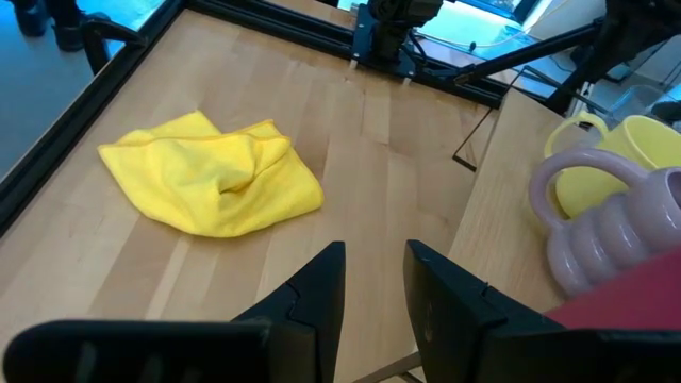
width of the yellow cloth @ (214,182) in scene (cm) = 20.1
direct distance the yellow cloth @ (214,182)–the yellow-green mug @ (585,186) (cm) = 34.6
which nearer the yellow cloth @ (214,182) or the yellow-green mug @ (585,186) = yellow-green mug
